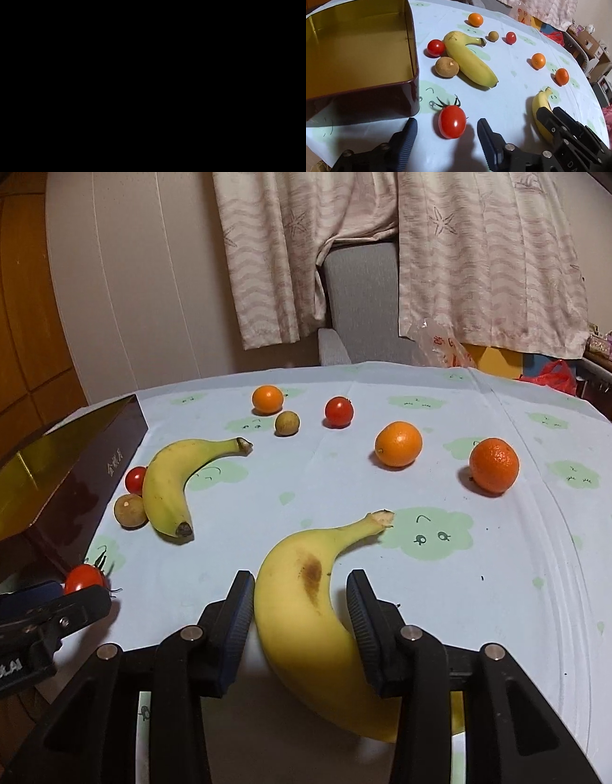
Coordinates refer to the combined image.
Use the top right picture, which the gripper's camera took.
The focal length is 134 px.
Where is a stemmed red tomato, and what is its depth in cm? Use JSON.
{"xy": [451, 122], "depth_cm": 11.3}
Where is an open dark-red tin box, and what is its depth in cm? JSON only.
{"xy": [361, 108], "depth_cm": 9.2}
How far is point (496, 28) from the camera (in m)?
0.33
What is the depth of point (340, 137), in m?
0.10
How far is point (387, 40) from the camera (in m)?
0.21
